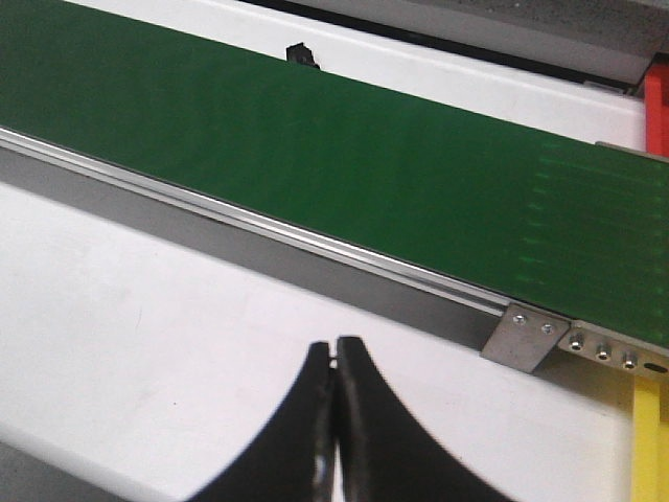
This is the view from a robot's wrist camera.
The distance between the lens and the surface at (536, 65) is 52.5 centimeters.
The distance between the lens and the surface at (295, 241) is 32.0 centimeters.
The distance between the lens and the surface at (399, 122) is 36.9 centimeters.
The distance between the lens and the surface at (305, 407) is 8.4 centimeters.
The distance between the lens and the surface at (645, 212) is 32.9 centimeters.
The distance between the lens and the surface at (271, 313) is 35.4 centimeters.
